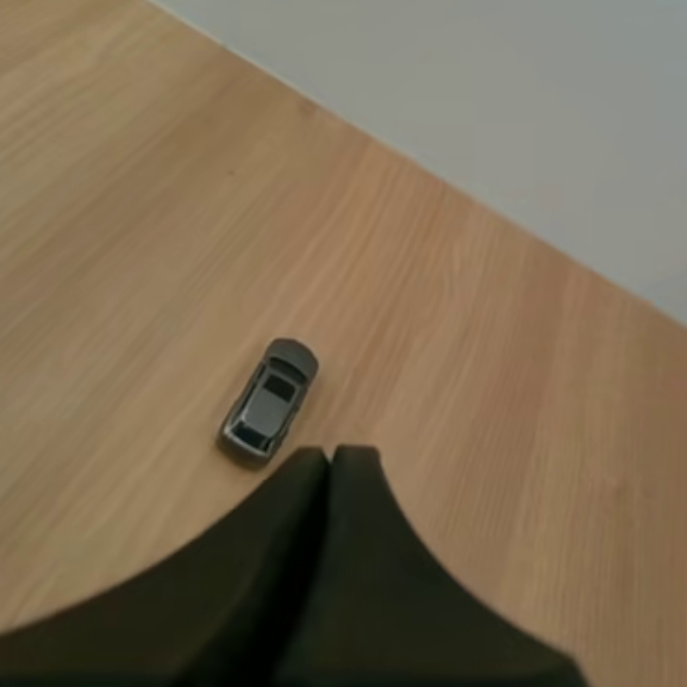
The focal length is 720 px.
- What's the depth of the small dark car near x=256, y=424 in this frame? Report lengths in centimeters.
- The camera is 30.5 centimeters from the small dark car near x=256, y=424.
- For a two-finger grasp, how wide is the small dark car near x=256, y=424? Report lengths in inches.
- 1.0 inches wide.
